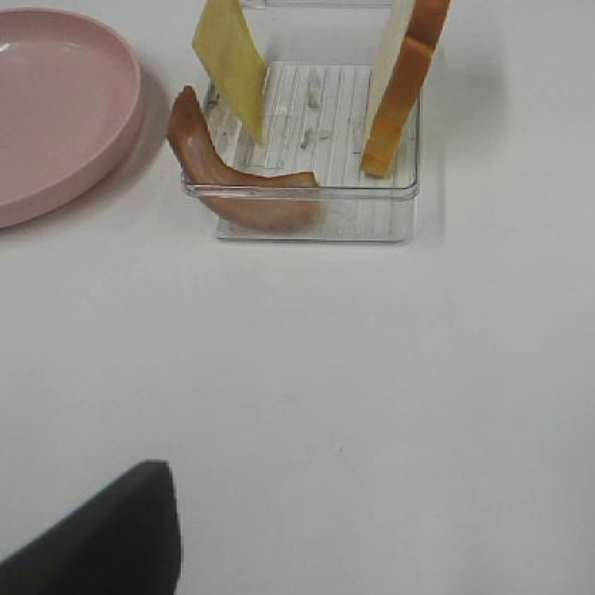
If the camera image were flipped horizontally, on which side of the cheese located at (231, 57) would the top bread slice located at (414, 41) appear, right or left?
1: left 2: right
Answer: 1
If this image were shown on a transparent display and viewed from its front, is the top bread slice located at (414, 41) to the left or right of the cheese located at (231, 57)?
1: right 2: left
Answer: 1
